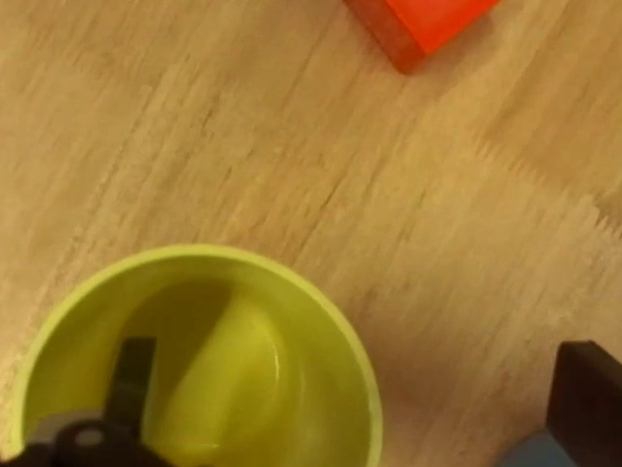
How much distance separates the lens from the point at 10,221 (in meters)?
0.246

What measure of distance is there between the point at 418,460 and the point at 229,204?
0.112 m

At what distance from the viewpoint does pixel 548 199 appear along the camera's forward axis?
0.888 ft

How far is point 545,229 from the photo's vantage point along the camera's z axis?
0.887 ft

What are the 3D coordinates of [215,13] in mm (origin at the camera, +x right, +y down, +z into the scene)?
(-33, -76, 258)

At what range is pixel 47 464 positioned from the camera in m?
0.108

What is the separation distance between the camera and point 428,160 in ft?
0.872

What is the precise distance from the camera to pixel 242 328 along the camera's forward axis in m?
0.247

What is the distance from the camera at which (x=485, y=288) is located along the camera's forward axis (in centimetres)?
26.7

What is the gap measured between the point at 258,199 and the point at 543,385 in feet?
0.391

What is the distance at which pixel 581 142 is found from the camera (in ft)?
0.895

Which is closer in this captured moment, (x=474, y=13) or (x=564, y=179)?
(x=474, y=13)

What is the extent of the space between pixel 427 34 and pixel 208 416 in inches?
5.59

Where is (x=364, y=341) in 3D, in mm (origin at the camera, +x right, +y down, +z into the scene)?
(18, 38, 261)

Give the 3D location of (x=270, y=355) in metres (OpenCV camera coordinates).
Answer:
(-0.014, 0.042, 0.249)

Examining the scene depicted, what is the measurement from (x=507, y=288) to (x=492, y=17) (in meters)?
0.094

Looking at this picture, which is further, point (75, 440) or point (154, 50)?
point (154, 50)

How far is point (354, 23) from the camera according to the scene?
264mm

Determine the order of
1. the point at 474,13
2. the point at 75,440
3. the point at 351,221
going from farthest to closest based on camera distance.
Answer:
the point at 351,221, the point at 474,13, the point at 75,440

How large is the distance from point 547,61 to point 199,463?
184 millimetres

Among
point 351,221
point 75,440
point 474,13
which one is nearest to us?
point 75,440

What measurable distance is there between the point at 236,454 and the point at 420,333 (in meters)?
0.077

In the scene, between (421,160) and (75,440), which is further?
(421,160)
